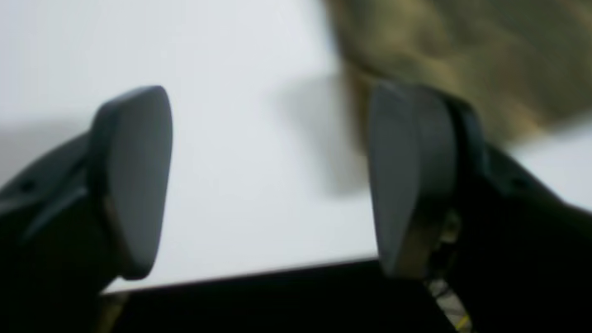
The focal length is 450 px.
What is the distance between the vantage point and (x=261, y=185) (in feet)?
0.61

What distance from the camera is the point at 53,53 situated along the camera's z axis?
0.17 meters

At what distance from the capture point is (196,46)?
0.17m

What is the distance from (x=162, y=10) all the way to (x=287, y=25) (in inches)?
1.89

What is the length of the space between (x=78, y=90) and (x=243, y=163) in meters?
0.07

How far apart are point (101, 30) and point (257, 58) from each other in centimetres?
6.1

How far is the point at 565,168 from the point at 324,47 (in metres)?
0.12

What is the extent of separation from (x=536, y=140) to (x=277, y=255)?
119mm

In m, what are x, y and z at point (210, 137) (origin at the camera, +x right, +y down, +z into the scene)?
(-0.035, -0.012, 0.180)

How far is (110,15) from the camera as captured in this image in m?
0.17

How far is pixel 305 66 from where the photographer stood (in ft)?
0.57

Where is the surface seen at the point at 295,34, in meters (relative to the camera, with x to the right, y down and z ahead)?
(-0.001, -0.051, 0.171)

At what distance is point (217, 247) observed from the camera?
0.635ft

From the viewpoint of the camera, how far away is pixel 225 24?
16.9 cm

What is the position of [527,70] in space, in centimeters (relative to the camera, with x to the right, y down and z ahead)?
(9.3, -3.9, 18.1)

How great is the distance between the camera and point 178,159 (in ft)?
0.60

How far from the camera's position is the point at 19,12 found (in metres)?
0.16

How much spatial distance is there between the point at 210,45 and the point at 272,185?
0.06 m
